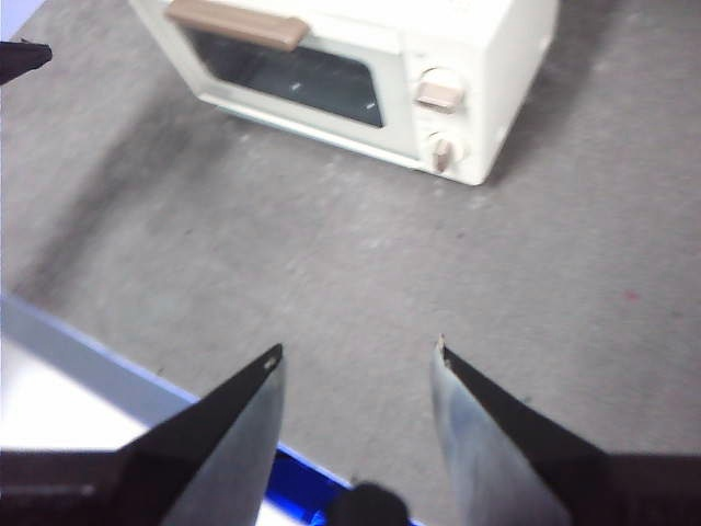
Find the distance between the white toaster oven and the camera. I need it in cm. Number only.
37.8
